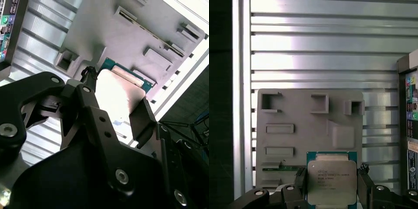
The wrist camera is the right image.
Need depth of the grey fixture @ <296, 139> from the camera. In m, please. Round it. Roughly 0.35 m
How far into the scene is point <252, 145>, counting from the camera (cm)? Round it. Roughly 36 cm
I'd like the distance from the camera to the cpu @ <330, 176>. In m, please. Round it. Roughly 0.15 m
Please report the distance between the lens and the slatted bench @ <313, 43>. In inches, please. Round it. Roughly 14 in
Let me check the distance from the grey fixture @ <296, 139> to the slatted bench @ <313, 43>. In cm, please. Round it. Roughly 20 cm
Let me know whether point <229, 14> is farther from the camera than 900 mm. Yes
